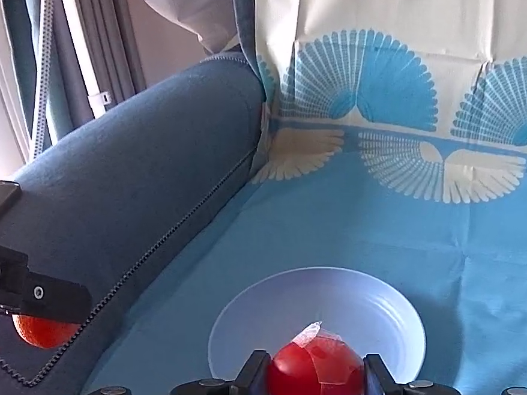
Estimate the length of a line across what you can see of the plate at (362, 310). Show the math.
Actual span ≈ 19.0 cm
Opposite edges: (214, 322), (422, 326)
Span in pixels = √((422 − 214)² + (326 − 322)²) = 208 px
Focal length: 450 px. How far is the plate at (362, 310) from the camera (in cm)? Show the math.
Distance = focal length × actual span / span in pixels = 450 × 19.0 / 208 = 41.1 cm
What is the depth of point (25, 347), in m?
0.319
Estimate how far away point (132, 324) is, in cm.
43.1
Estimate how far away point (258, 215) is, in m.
0.578
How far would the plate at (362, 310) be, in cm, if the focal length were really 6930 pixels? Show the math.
Distance = focal length × actual span / span in pixels = 6930 × 19.0 / 208 = 633.0 cm
